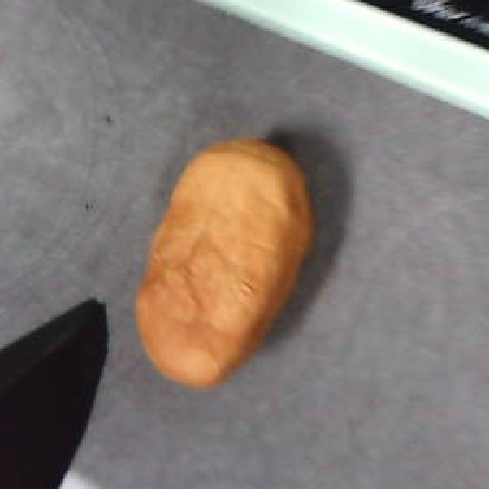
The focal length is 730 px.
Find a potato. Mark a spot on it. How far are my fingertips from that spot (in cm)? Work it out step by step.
Where the fingertips would meet: at (350, 321), depth ≈ 12.3 cm
Potato: at (226, 260), depth ≈ 26.4 cm
Forward = object depth − fingertip depth = 26.4 − 12.3 = 14.1 cm
Right of the fingertips ≈ -4.4 cm
Down from the fingertips ≈ 1.2 cm
Total distance = √(forward² + right² + down²) = √(14.1² + (-4.4)² + 1.2²) = 14.8 cm
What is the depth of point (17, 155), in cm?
34.4
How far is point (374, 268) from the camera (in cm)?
29.5
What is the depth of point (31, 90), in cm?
34.7
